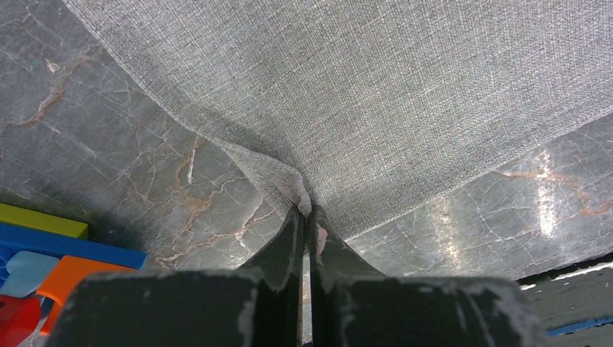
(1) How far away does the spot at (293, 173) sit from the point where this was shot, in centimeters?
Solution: 13.9 centimeters
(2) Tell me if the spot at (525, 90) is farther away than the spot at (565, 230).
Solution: No
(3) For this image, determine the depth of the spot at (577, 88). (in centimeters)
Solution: 12.7 centimeters
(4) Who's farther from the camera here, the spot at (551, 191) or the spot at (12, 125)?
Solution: The spot at (551, 191)
